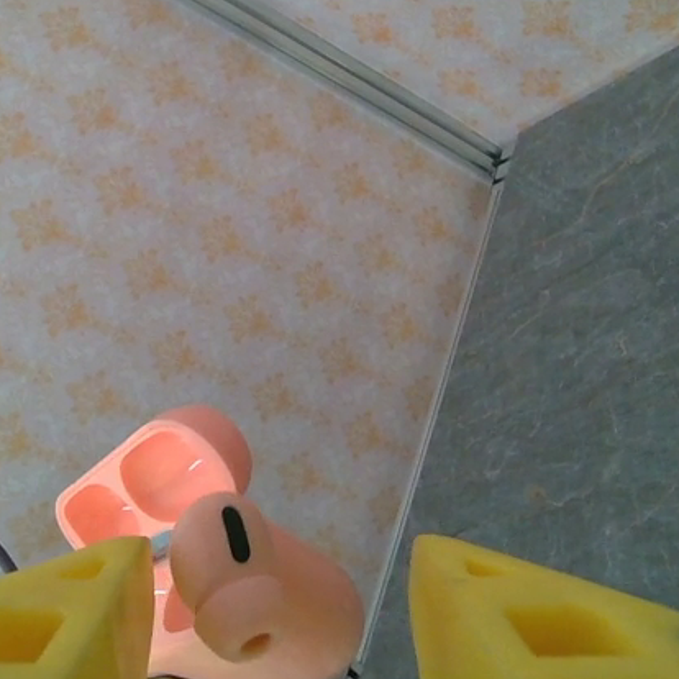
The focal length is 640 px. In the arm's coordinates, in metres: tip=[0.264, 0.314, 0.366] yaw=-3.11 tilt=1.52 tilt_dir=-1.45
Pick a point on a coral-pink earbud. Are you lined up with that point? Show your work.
Coral-pink earbud: at (258, 602)
Where the gripper would land if lowered straight down: (283, 565)
Offset right in the image ~ -0.004 m
Offset up in the image ~ -0.004 m
Image right, in the arm's axes = (cos(yaw), sin(yaw)) = (cos(-3.11), sin(-3.11)) = (-1.000, -0.032)
Image up, in the arm's axes = (-sin(yaw), cos(yaw)) = (0.032, -1.000)
Move = offset right * image right + offset up * image up = -0.004 * (-1.000, -0.032) + (-0.004) * (0.032, -1.000) = (0.004, 0.004) m
Goal = tip + move = (0.264, 0.314) + (0.004, 0.004) = (0.268, 0.318) m
Length of the move = sqrt(0.004**2 + 0.004**2) = 0.006 m
Lined up (within 0.02 m)? 0.006 < 0.02, so yes
